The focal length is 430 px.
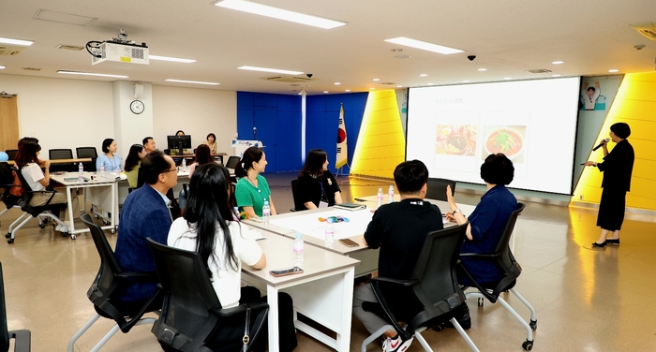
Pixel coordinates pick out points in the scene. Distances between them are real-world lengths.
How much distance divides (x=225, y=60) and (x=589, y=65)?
19.2 feet

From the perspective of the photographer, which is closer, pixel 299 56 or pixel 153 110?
pixel 299 56

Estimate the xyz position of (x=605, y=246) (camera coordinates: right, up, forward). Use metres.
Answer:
(3.61, -0.92, 5.54)

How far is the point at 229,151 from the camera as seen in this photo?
1307cm

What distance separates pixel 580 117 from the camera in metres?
8.61

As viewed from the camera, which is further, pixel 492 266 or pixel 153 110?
pixel 153 110

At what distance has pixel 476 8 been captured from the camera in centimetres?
377

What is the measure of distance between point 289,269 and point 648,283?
3994 mm

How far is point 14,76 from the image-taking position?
31.0ft

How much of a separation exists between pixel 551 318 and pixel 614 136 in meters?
3.38

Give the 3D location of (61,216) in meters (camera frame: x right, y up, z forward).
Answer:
(-4.33, -0.66, 6.93)

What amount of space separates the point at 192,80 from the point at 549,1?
8.29m

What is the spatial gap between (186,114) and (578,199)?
32.7 ft

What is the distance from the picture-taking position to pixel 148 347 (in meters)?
2.92

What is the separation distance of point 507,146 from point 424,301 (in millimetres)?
8128

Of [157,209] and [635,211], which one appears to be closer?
[157,209]

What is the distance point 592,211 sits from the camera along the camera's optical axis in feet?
27.0

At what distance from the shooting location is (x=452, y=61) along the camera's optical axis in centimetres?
667

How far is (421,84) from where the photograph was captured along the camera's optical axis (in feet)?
34.6

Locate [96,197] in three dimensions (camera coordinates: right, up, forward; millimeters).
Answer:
(-3564, -325, 6582)

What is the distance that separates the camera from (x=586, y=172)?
8633mm

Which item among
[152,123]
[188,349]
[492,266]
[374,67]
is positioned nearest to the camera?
[188,349]

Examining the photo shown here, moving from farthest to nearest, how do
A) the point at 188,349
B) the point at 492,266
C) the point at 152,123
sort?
the point at 152,123 → the point at 492,266 → the point at 188,349
